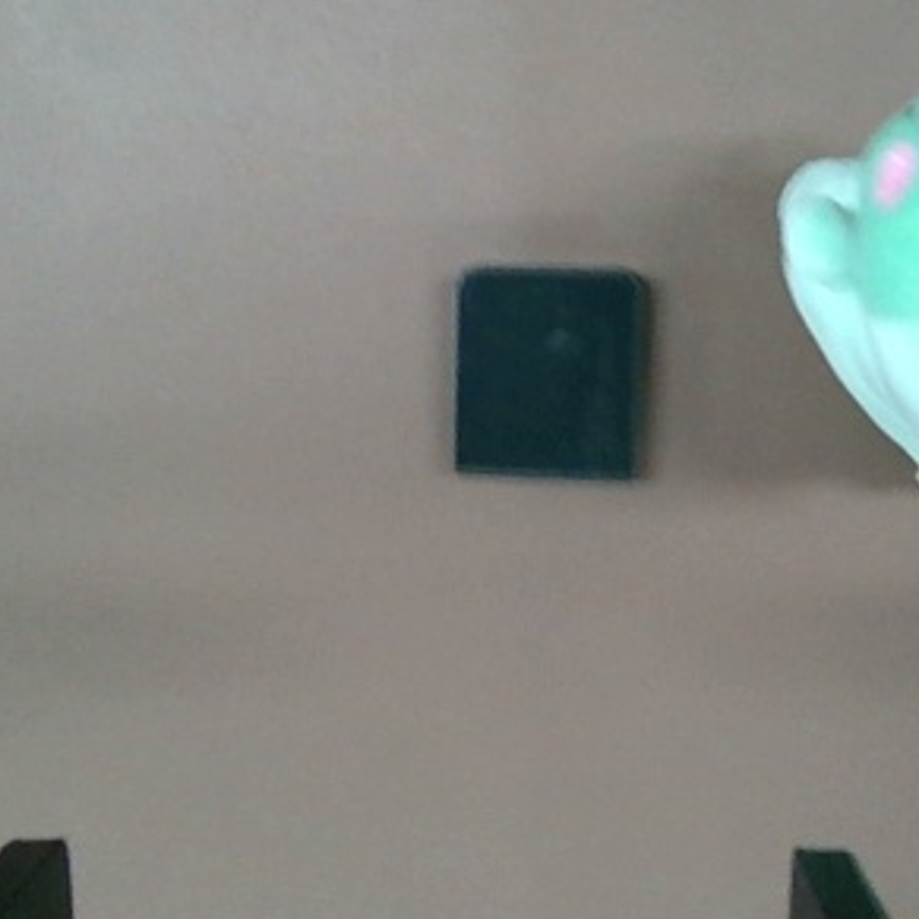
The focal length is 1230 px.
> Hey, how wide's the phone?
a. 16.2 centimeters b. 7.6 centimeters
b. 7.6 centimeters
